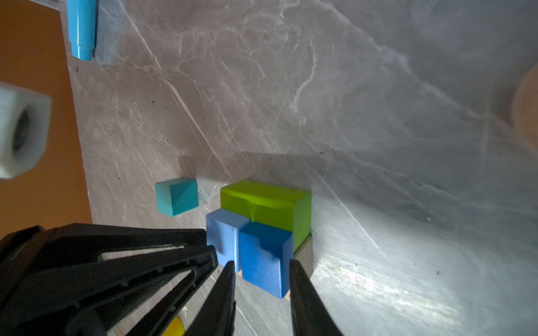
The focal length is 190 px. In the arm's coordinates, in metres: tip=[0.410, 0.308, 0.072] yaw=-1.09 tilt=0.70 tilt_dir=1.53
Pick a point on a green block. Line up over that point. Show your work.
Green block: at (279, 207)
Where the gripper would land: (272, 259)
Gap right in the image ≈ -0.004 m
Gap up in the image ≈ 0.023 m
Image right, in the arm's axes = (cos(yaw), sin(yaw)) = (cos(-1.09), sin(-1.09)) = (0.462, -0.887)
Image up, in the arm's axes = (-sin(yaw), cos(yaw)) = (0.887, 0.462)
Move = gap right × image right + gap up × image up = -0.004 × (0.462, -0.887) + 0.023 × (0.887, 0.462) = (0.019, 0.014) m
Target = tip + move = (0.410, 0.308) + (0.019, 0.014) = (0.429, 0.322) m
Distance to move = √(0.019² + 0.014²) = 0.024 m
Lined up before the move (within 0.02 m)? 0.024 ≥ 0.02, so no
